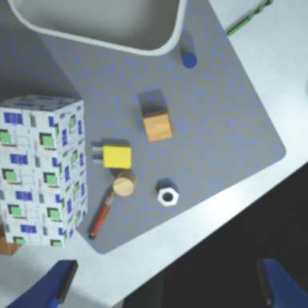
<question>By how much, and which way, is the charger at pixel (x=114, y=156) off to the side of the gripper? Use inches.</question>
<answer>left by 4.2 in</answer>
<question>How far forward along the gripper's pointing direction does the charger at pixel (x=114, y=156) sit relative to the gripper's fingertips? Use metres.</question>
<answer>0.288 m</answer>
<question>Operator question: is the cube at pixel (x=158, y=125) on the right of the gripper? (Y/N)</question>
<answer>N</answer>
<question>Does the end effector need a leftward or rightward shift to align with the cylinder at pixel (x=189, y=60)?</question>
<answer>right</answer>
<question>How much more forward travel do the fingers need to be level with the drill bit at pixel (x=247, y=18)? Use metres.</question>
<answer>0.333 m</answer>
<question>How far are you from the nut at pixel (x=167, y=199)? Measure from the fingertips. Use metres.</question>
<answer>0.344 m</answer>
